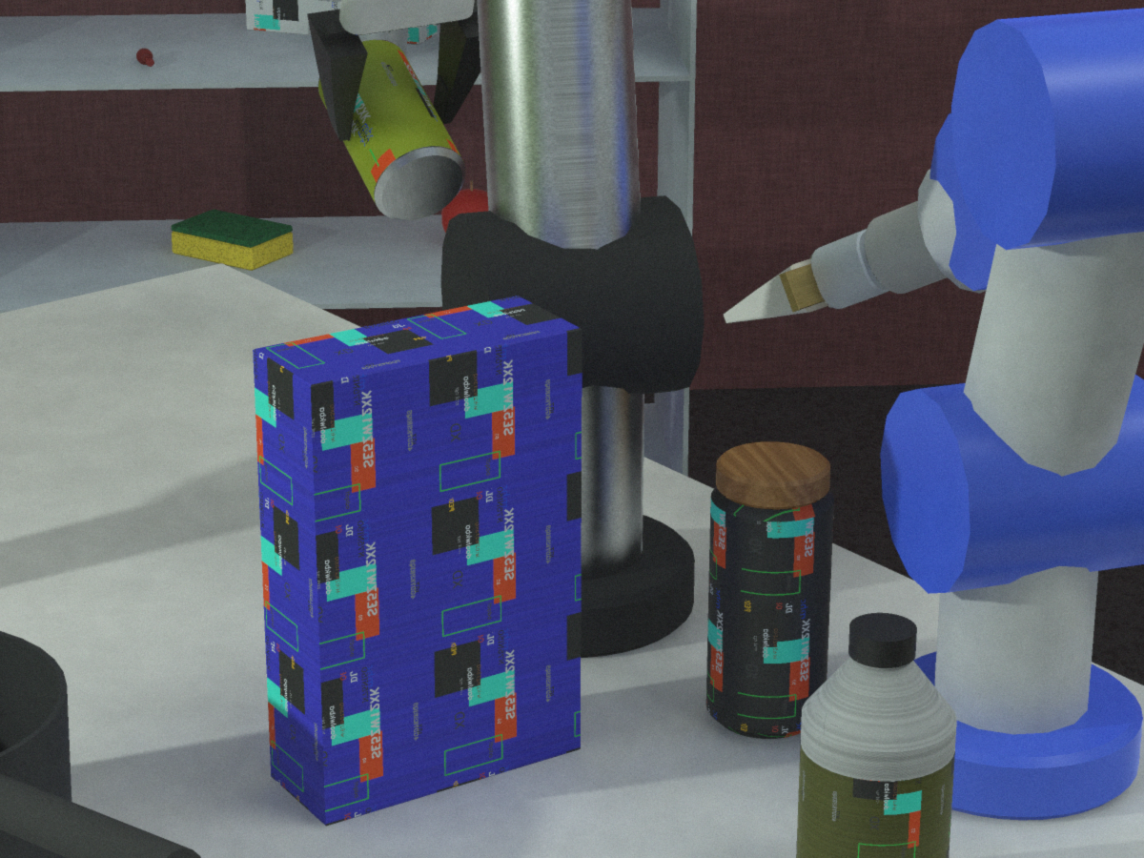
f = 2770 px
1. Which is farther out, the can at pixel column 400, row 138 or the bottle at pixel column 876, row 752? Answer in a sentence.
Of the can at pixel column 400, row 138 and the bottle at pixel column 876, row 752, the one with the larger depth is the can.
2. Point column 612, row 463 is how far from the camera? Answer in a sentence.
From the lens, point column 612, row 463 is about 1.52 m away.
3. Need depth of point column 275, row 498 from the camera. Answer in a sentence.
Point column 275, row 498 lies at roughly 1.33 m from the camera.
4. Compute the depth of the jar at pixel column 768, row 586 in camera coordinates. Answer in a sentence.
The jar at pixel column 768, row 586 is at a depth of 1.40 m.
